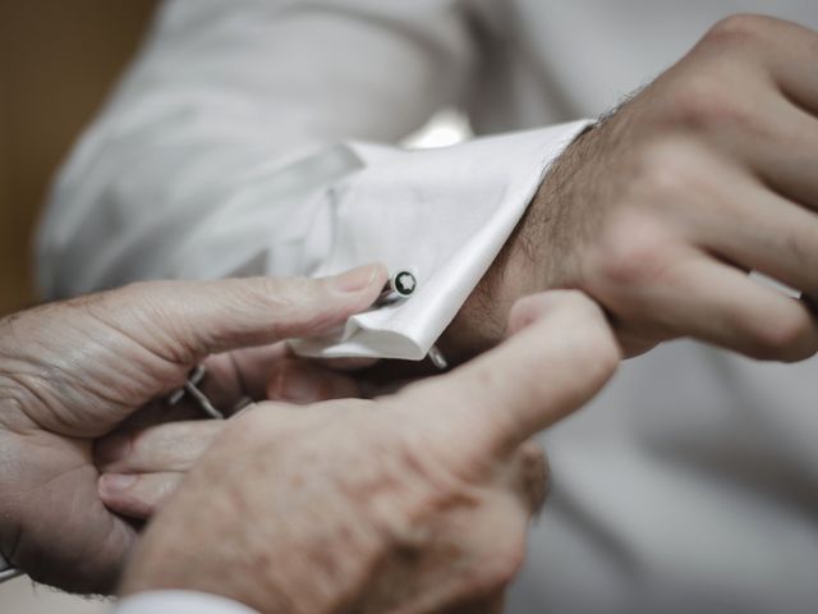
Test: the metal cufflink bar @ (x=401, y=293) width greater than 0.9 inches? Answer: nope
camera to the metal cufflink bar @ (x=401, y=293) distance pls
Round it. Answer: 13 inches
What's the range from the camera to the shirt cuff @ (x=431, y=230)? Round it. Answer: 13 inches
